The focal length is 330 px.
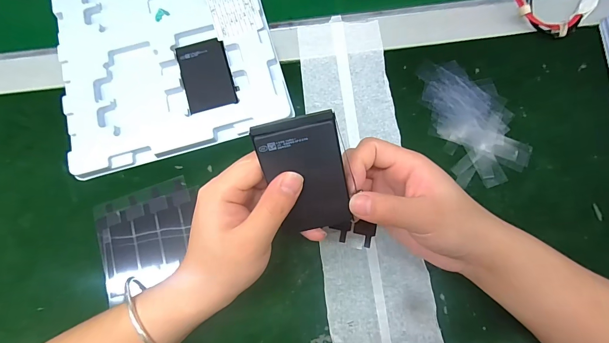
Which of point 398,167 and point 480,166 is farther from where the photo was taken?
point 480,166

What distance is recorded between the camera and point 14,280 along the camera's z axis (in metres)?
0.303

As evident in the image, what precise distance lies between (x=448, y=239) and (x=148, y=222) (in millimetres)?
259

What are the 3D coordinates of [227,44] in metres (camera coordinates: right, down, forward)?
(-0.081, -0.134, 0.349)

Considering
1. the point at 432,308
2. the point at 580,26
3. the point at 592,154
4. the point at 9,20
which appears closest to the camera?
the point at 432,308

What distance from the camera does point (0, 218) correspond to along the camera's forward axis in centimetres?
31.7

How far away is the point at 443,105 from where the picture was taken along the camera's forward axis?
0.335 m

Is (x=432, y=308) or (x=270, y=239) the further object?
(x=432, y=308)

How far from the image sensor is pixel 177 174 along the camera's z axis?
325mm

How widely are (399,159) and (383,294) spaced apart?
0.131m

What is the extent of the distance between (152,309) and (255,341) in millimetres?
102

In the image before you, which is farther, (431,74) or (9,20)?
(9,20)

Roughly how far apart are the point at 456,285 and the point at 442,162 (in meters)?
0.112

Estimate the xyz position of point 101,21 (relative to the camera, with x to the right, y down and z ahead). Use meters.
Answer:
(-0.223, -0.165, 0.365)

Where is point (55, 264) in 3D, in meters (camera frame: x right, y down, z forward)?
(-0.229, 0.086, 0.306)

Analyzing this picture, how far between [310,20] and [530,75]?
238 millimetres

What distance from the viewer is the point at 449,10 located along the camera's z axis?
36.2 centimetres

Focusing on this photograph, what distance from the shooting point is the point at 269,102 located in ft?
1.084

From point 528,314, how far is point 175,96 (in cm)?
36.0

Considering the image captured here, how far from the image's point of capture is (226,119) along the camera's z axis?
0.323 metres

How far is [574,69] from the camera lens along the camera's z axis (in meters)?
0.340

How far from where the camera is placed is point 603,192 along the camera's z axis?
0.303 meters

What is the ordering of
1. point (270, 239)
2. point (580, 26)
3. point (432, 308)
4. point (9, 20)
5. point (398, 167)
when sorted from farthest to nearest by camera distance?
point (9, 20)
point (580, 26)
point (432, 308)
point (398, 167)
point (270, 239)
